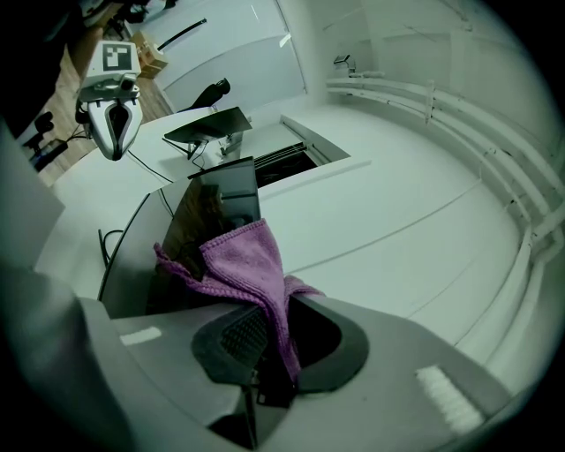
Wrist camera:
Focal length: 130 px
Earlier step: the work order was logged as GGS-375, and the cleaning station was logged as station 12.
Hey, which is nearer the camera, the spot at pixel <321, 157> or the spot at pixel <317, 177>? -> the spot at pixel <317, 177>
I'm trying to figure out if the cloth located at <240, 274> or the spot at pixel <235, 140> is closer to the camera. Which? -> the cloth located at <240, 274>
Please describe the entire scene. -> A wide-angle camera looks past the jaws of a gripper, which hold a purple cloth against a dark, glossy screen. Another dark screen stands farther back on a white surface, and a white device bearing a black-and-white square marker is at the upper left. White pipes run along a pale wall on the right.
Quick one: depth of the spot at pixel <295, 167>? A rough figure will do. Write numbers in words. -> one hundred fifty-six centimetres
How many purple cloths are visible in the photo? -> There is one purple cloth.
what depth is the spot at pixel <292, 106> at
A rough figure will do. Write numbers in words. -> two hundred four centimetres
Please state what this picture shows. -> The picture shows a gripper holding a purple cloth in front of a dark screen, with a white desk and a white wall around it.
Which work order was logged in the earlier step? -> The work order logged was GGS-375.
